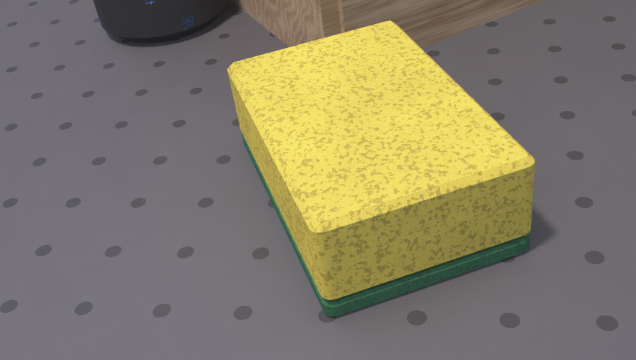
Query: From the camera, how far is the sponge at column 380, row 165? A rough figure will do.
Result: ~22 cm
Query: Depth reading at the spot at column 471, row 253? A rough figure will do.
Result: ~22 cm
Query: Under 32 cm from the camera, the spot at column 309, row 121?
Result: Yes
Query: depth of the spot at column 77, row 250
A rough figure will do.
Result: ~26 cm
